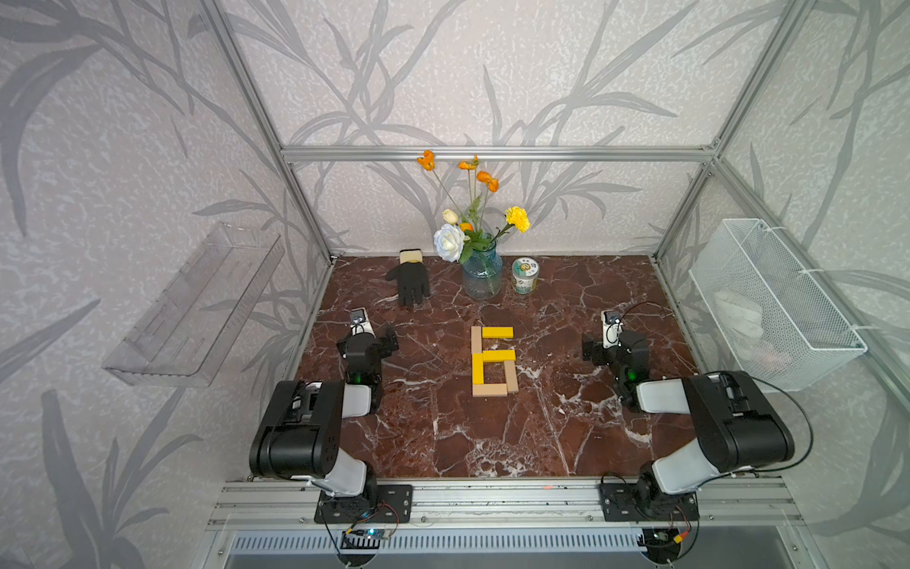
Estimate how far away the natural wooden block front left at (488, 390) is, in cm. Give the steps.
Actual size ~ 9.2 cm
Edge pixels: (471, 390), (506, 390)
Apparent size = 506 - 471 = 35 px
Focal length ~ 350 px
Distance = focal length * actual size / apparent size = 350 * 9.2 / 35 = 92.0 cm
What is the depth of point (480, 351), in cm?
98.1
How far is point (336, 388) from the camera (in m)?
0.502
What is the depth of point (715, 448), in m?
0.470
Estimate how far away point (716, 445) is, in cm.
46.7
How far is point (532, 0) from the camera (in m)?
0.725
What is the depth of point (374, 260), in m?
1.245
